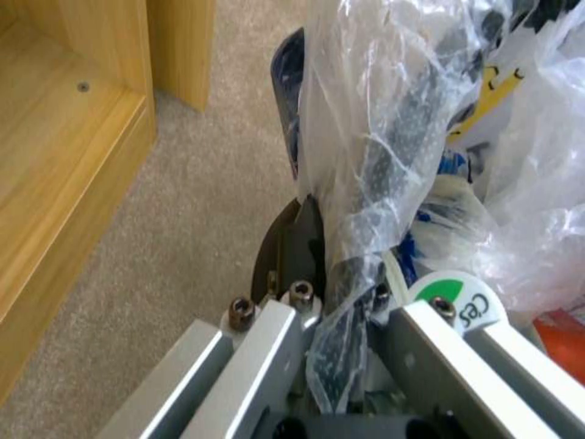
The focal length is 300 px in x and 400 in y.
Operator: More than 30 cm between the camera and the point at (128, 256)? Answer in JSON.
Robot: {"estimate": true}
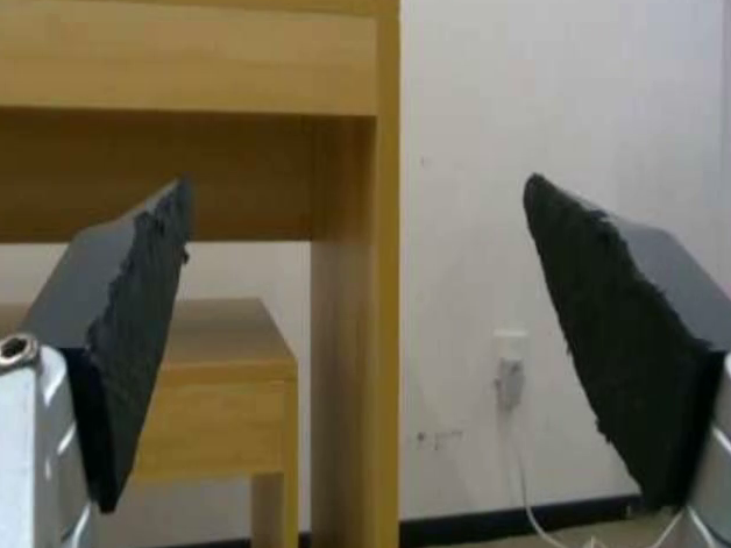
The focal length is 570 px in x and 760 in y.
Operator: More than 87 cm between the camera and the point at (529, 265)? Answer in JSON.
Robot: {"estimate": true}
